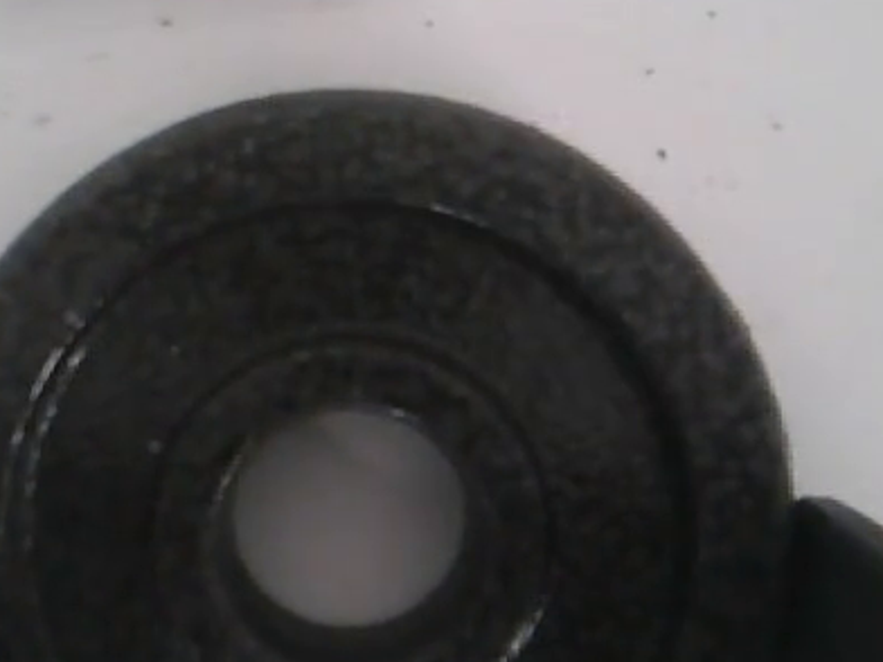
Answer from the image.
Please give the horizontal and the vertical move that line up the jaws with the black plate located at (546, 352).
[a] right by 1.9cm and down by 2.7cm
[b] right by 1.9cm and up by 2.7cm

b

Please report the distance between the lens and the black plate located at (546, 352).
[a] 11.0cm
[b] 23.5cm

a

